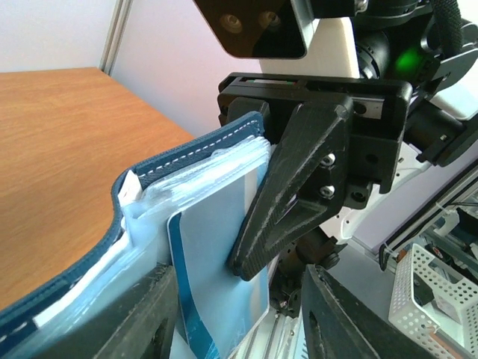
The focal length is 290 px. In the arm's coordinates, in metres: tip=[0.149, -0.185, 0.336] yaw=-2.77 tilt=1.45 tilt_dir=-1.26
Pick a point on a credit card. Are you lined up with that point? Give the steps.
Credit card: pixel (216, 289)
Where the gripper would land if lowered straight down: (206, 319)
Error right in the image: about 0.001 m
Error up in the image: about 0.009 m
Image right, in the arm's axes = (cos(yaw), sin(yaw)) = (cos(-2.77), sin(-2.77)) = (-0.932, -0.363)
Image up, in the arm's axes = (-sin(yaw), cos(yaw)) = (0.363, -0.932)
Move = error right * image right + error up * image up = 0.001 * (-0.932, -0.363) + 0.009 * (0.363, -0.932) = (0.002, -0.009) m
Goal = tip + move = (0.149, -0.185) + (0.002, -0.009) = (0.151, -0.194) m
Length of the move = sqrt(0.002^2 + (-0.009)^2) = 0.009 m
Lined up (within 0.02 m)? 0.009 < 0.02, so yes
